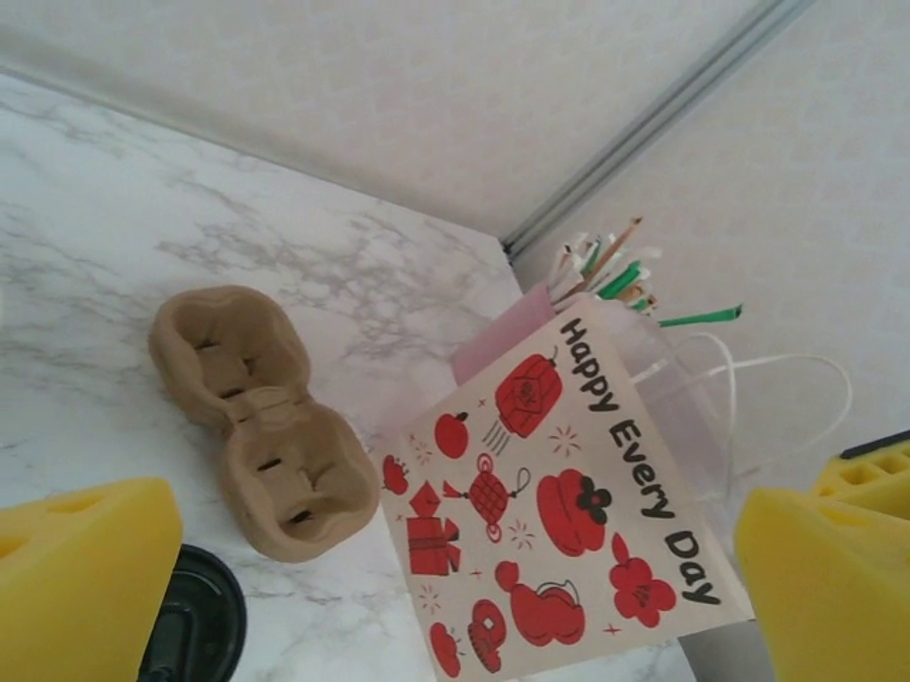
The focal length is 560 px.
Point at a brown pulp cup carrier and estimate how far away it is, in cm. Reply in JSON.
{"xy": [299, 483], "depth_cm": 43.2}
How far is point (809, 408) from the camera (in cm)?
66.7
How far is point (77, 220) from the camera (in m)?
0.459
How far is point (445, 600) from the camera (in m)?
0.445
